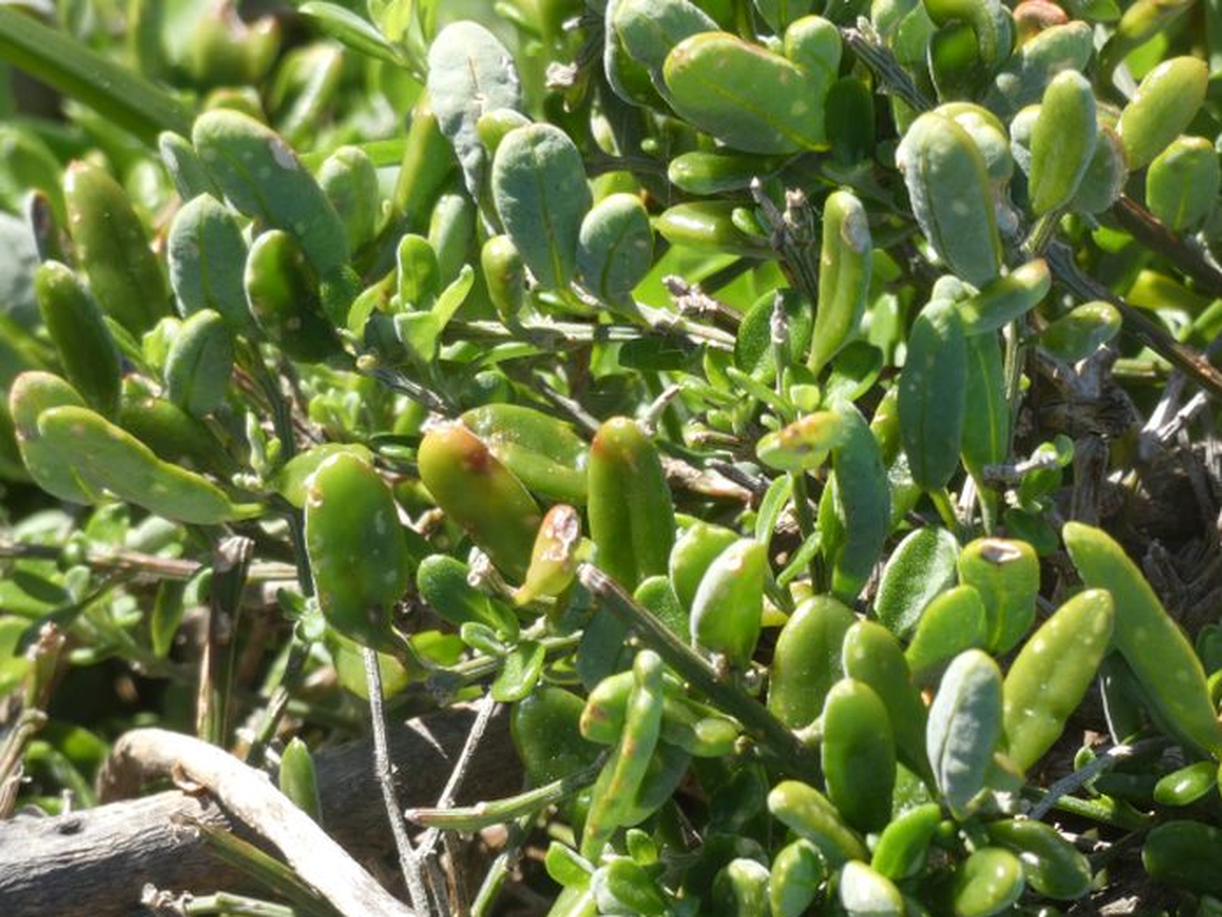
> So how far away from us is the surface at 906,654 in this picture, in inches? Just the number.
10.6
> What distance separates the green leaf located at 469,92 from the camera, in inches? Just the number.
12.0
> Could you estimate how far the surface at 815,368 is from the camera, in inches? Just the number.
11.2
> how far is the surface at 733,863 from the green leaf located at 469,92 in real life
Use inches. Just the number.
3.8
